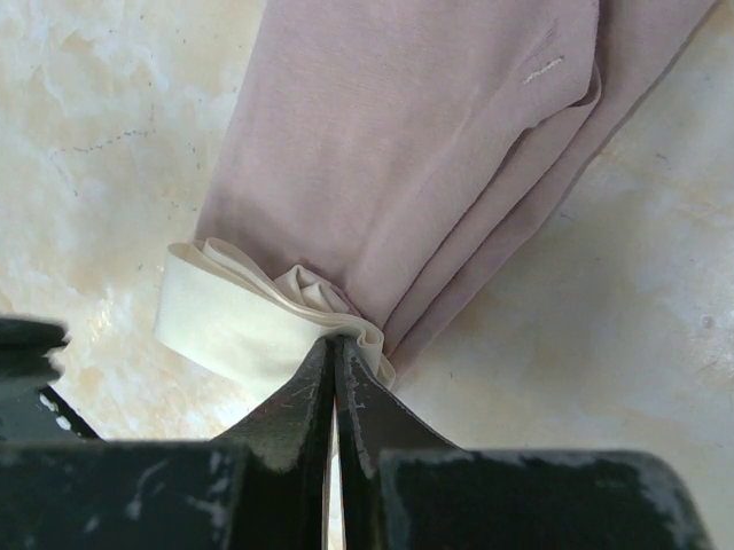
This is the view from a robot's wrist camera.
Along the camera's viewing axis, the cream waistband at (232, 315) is 0.149 meters out.
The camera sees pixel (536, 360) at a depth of 0.130 meters.
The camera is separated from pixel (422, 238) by 0.130 meters.
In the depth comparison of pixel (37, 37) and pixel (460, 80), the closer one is pixel (460, 80).
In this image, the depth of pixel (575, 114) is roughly 0.110 meters.
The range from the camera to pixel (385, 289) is 0.139 meters.
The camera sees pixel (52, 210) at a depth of 0.225 meters.
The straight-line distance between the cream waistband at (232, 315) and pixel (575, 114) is 0.106 meters.
